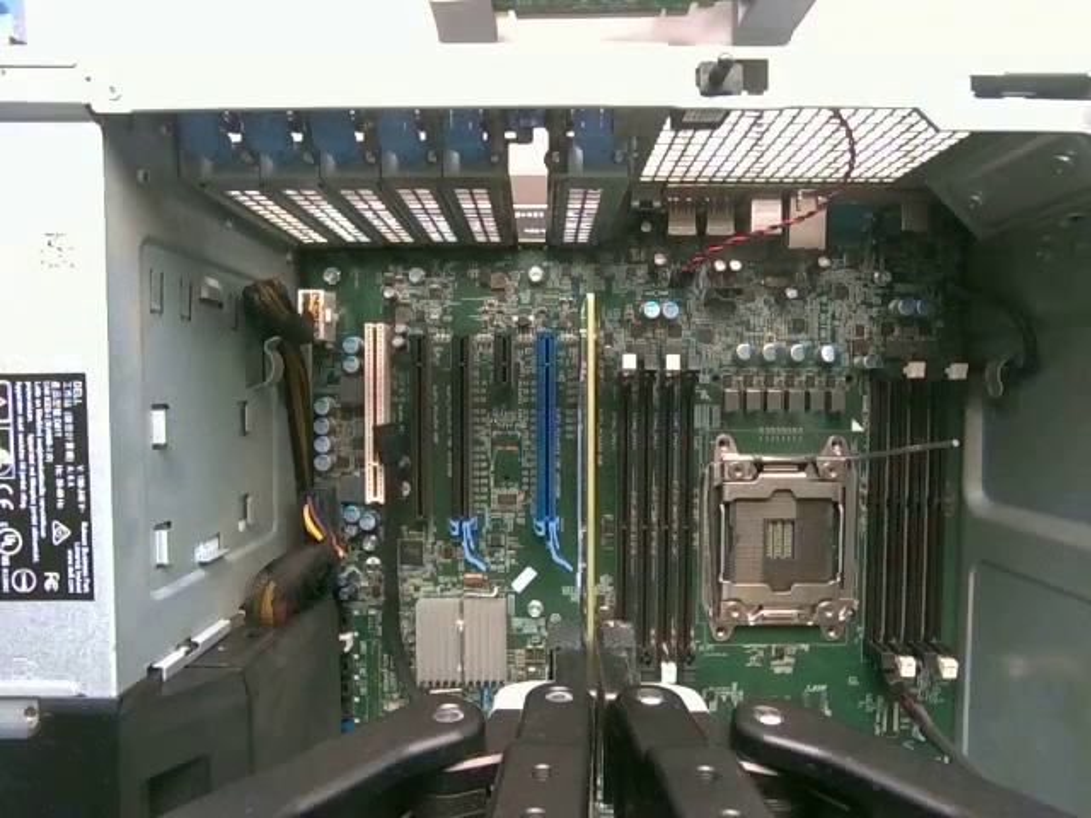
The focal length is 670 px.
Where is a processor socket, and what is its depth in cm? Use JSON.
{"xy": [778, 515], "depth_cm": 32.9}
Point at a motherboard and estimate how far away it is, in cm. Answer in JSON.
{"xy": [657, 442], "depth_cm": 32.9}
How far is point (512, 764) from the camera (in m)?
0.086
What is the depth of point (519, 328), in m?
0.330
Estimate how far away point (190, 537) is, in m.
0.231
